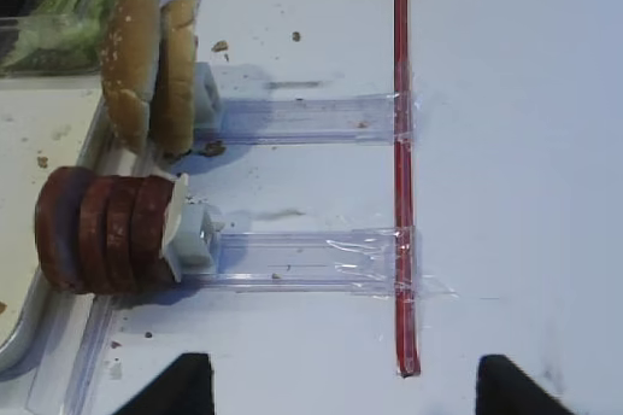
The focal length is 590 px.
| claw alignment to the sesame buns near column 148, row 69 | Left by 9.9cm; up by 4.2cm |
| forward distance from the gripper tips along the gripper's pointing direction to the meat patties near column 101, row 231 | 16.8cm |
